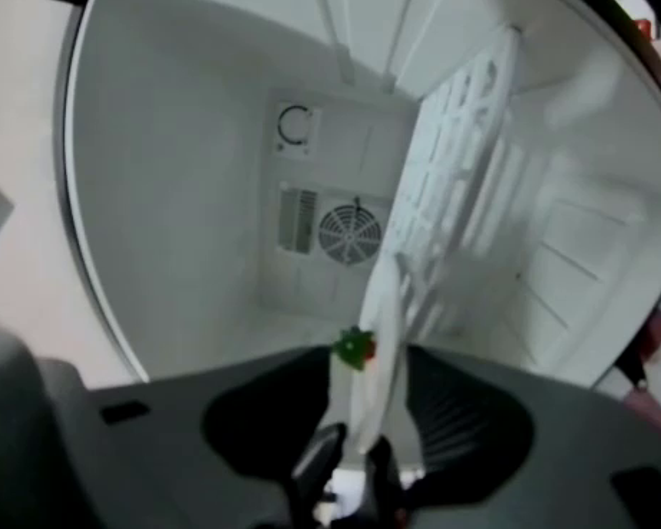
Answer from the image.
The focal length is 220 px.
[request] Quick sanity check: the spot at pixel (448,255) more than 2 in out from the camera?
[reply] yep
[request] How far into the scene is the spot at pixel (396,169), counting from the camera? Answer in a sentence.
[reply] It's roughly 9 in from the lens.
[request] How far away from the viewer does the spot at pixel (287,330) sit? Tell me briefly.
[reply] 13 in, roughly.
[request] For the log: distance between the spot at pixel (448,255) and the spot at pixel (552,145)? Tell me briefly.
[reply] Somewhere around 11 in.
[request] Tell me by how much the spot at pixel (429,333) is farther from the camera than the spot at pixel (224,85). Tell me briefly.
[reply] 8 in farther.
[request] Quick one: depth of the spot at pixel (552,145)? Answer in a sentence.
[reply] Its depth is about 7 in.
